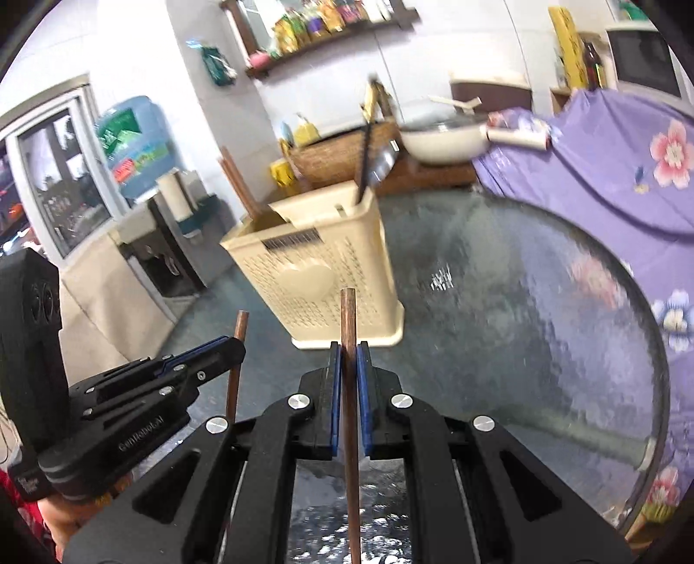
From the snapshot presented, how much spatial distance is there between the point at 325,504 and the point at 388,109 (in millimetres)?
1123

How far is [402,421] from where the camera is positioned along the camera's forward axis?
71 millimetres

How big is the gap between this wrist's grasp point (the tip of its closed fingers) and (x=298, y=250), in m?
0.114

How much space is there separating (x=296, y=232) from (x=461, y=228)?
12.26 inches

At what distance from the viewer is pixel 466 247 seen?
1.205 feet

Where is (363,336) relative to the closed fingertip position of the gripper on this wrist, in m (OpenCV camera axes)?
(0.017, 0.024, 0.152)

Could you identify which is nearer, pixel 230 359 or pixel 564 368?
pixel 230 359

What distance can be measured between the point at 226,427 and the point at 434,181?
2.357ft

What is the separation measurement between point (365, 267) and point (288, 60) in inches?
45.12

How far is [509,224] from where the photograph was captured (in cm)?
37.5

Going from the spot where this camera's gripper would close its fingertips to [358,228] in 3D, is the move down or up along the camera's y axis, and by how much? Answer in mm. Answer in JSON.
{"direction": "up", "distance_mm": 74}

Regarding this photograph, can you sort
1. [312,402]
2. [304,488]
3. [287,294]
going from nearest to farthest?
[312,402], [304,488], [287,294]

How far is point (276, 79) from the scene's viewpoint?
92.4 centimetres

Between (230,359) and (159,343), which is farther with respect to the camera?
(159,343)

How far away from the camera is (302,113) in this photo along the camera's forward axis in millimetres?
1023

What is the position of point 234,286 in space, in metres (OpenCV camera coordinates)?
(-0.228, 0.013, 0.505)

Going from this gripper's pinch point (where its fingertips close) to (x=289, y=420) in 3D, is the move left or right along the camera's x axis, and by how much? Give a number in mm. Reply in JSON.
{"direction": "left", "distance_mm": 18}

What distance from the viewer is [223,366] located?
0.462 ft

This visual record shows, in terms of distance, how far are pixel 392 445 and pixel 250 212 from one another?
26.8 cm

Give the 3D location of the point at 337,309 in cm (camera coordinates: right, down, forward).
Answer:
(-0.9, 2.9, 26.0)

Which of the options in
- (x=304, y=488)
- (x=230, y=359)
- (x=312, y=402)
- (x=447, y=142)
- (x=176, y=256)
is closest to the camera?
(x=312, y=402)

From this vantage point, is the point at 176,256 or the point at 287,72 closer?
the point at 176,256

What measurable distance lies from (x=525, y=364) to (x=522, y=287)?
0.110 metres

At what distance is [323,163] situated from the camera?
740mm

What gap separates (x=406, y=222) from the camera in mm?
484

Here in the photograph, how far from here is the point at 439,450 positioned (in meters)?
0.055

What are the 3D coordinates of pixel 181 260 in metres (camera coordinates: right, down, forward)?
(-0.593, -0.071, 0.827)
